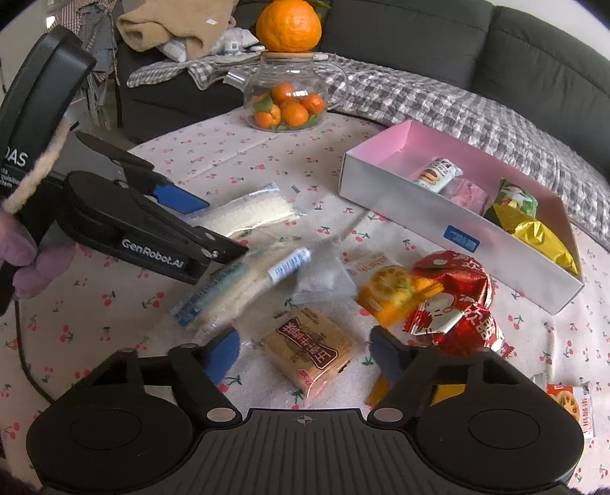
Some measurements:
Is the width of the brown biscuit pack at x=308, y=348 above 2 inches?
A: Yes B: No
B
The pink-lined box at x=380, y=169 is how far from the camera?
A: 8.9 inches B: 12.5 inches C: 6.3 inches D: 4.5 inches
A
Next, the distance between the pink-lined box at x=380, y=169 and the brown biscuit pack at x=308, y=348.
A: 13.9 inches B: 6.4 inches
B
